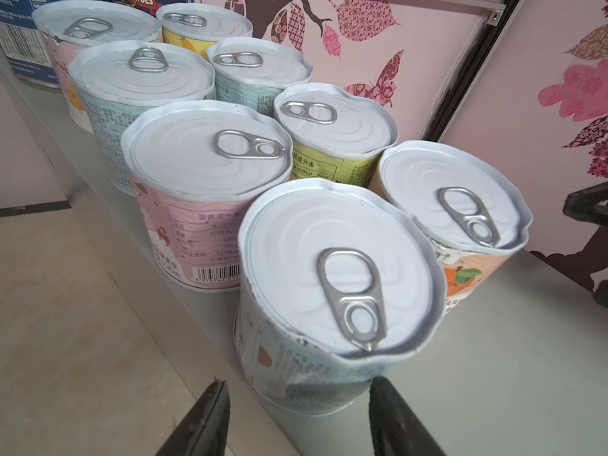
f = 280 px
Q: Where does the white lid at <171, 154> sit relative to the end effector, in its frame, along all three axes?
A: 2.0 in left, 2.5 in up and 2.3 in forward in the hand's frame.
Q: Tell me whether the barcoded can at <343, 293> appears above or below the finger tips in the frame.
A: In the frame, the barcoded can at <343, 293> is above the finger tips.
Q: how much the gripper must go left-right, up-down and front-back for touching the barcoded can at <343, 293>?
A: Looks like 0.6 in right, 1.3 in up and 0.5 in forward.
